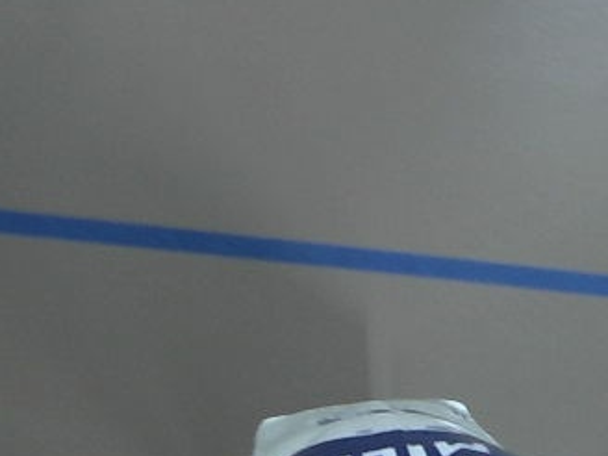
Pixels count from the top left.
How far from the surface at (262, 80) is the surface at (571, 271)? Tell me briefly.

Straight line: 14.5 centimetres.

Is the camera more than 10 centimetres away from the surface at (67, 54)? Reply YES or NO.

YES

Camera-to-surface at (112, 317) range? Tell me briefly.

Roughly 33.1 centimetres.

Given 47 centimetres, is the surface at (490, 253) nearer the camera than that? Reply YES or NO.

YES

